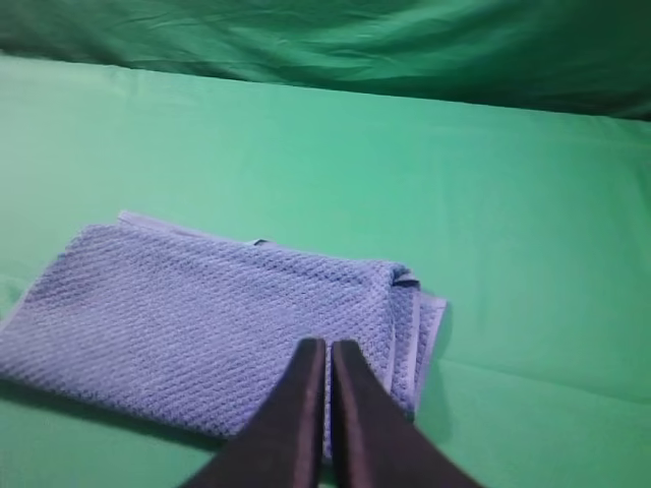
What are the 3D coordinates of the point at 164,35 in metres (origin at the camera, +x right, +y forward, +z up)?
(-0.243, 0.762, 0.296)

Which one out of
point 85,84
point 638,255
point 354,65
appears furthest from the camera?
point 85,84

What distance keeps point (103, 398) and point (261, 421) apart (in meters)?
0.455

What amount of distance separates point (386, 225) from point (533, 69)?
277mm

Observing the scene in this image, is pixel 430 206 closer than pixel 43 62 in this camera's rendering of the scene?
Yes

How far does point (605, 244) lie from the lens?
1.734 feet

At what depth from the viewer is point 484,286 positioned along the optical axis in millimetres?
518

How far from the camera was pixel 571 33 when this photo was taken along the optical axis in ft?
1.902

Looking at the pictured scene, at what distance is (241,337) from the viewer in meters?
0.491

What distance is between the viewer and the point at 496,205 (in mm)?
570

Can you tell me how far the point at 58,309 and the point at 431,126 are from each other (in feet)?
1.596

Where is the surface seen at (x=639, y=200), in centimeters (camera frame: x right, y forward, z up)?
(34.3, 55.3, 3.3)

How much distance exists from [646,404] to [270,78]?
0.616m

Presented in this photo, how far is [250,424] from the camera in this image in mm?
81

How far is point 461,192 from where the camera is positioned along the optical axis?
23.10 inches

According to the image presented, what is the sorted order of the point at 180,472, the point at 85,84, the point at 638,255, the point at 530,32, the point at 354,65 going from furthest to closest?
the point at 85,84 → the point at 354,65 → the point at 530,32 → the point at 638,255 → the point at 180,472

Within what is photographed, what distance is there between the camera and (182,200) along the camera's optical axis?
630mm

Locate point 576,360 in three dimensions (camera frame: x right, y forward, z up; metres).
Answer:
(0.231, 0.467, -0.119)

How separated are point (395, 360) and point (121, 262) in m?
0.315

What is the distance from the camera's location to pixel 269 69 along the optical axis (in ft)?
2.465

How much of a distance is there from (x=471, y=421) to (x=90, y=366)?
0.361 metres

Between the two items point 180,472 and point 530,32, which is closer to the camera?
point 180,472

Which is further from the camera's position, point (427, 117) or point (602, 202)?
point (427, 117)
